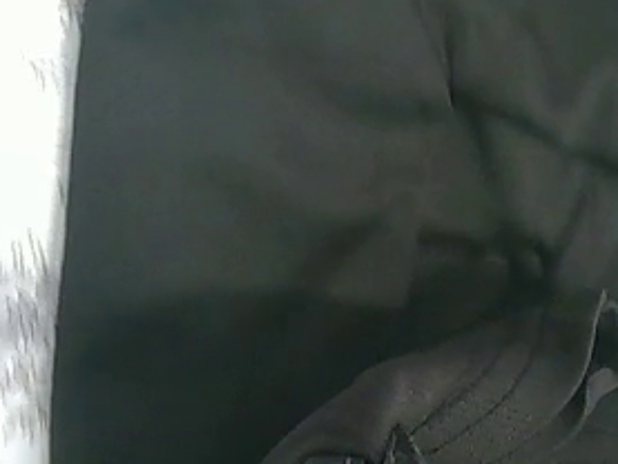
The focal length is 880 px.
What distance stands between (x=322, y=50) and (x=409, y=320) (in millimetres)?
68

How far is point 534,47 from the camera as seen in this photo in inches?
7.56

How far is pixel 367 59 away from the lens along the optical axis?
181mm

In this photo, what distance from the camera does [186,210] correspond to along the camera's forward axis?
0.191m

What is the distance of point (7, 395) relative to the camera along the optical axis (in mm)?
193

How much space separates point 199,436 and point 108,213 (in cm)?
5.4

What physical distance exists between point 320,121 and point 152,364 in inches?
2.56

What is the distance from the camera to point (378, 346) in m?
0.208

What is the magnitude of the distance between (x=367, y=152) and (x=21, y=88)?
71mm

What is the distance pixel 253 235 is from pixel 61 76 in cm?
5.0

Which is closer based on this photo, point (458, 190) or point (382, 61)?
point (382, 61)

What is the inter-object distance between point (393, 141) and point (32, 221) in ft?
0.255

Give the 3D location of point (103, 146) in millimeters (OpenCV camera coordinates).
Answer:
(-42, -17, 186)

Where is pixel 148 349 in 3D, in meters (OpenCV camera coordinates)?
(-0.035, 0.026, 0.196)

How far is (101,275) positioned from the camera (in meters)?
0.192

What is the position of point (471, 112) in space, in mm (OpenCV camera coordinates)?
(36, -26, 196)

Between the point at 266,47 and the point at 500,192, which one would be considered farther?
the point at 500,192

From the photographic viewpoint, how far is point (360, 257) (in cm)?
20.3

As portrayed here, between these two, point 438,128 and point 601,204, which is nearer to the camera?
point 438,128

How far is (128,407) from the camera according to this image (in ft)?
0.648

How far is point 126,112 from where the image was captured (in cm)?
18.4
